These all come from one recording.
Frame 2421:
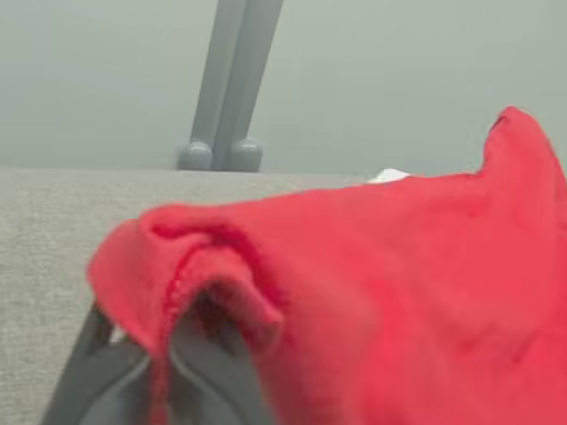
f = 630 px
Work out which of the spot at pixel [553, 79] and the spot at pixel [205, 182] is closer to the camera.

the spot at pixel [205, 182]

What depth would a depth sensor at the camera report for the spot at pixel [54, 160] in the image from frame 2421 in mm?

639 mm

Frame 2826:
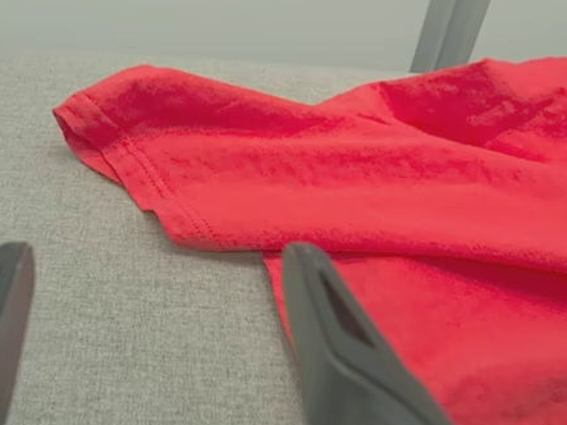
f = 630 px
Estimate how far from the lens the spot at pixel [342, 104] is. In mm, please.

343 mm

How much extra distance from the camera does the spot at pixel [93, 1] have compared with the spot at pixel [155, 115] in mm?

399 mm

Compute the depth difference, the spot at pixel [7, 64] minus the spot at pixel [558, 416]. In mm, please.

196 mm

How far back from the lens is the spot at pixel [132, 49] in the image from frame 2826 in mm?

749 mm

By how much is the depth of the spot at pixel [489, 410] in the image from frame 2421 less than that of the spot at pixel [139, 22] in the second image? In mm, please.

516 mm

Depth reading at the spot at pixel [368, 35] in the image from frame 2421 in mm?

731 mm

